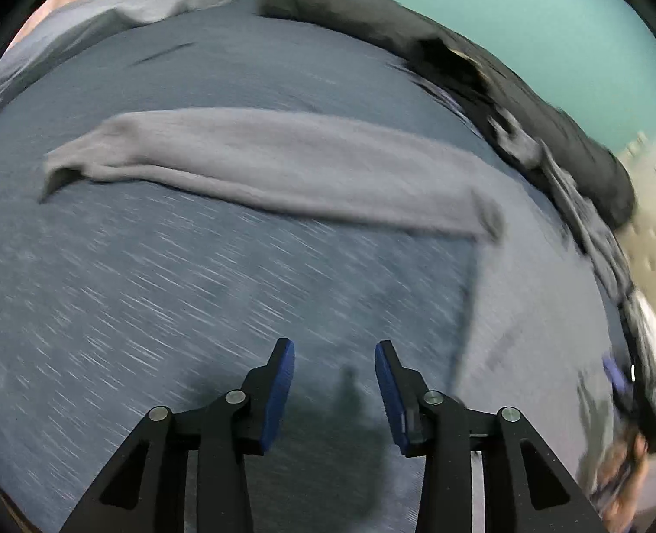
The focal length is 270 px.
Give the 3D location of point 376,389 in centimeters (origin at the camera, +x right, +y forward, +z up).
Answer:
(3.2, 16.3, -8.1)

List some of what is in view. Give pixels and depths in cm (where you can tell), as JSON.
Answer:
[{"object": "blue bed cover", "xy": [159, 305], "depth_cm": 13.9}, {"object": "beige headboard", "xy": [648, 222]}]

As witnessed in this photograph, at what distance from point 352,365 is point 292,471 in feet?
0.262

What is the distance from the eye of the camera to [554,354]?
0.227 metres

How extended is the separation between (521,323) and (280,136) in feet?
1.004

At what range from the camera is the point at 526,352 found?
21.4 cm

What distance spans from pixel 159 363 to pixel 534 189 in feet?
2.338

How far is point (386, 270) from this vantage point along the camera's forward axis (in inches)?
8.26

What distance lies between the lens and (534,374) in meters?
0.205

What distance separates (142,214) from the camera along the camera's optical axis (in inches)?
6.32

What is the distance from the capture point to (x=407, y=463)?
13.8cm

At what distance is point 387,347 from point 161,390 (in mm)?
124

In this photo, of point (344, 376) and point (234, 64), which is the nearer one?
point (344, 376)

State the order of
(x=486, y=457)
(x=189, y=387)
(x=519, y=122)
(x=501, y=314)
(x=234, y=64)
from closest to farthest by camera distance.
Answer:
(x=486, y=457), (x=189, y=387), (x=501, y=314), (x=234, y=64), (x=519, y=122)

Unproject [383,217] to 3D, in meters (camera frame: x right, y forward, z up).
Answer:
(0.047, 0.222, 0.042)

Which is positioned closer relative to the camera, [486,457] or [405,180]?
[486,457]

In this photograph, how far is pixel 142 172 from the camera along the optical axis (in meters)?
0.167

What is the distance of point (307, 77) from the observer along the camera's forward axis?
1.130 feet
